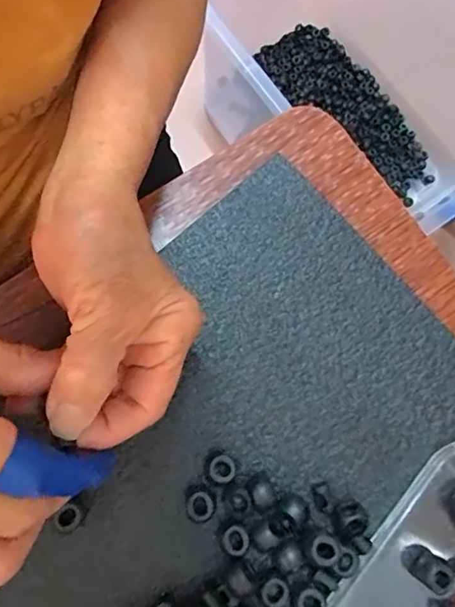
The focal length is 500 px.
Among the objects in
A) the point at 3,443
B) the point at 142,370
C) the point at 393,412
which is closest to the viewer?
the point at 3,443

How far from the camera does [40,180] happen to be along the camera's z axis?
0.32 metres

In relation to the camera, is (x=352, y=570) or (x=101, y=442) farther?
(x=352, y=570)

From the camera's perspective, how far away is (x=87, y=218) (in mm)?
207

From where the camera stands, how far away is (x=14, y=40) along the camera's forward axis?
0.750 ft

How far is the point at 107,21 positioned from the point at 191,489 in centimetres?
26.7

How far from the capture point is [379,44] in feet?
2.88

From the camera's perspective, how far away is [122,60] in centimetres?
25.8

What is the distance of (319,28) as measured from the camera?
0.91 metres

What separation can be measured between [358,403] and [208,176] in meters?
0.17

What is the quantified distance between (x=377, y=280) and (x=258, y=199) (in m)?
0.09

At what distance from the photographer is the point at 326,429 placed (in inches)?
11.58

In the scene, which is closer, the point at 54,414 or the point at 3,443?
the point at 3,443

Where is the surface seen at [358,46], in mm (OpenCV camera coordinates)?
(243, -480, 909)

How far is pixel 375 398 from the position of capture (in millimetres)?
301

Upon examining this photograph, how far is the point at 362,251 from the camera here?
0.31 metres

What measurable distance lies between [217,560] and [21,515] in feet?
0.39

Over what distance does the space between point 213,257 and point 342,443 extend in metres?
0.13

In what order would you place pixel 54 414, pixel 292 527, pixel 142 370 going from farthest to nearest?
pixel 292 527, pixel 142 370, pixel 54 414

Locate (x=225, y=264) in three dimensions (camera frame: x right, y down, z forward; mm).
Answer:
(-2, -24, 302)

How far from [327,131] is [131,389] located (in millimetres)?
222

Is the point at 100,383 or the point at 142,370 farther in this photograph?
the point at 142,370

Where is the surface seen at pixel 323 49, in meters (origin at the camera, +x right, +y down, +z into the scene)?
(0.178, -0.478, 0.911)
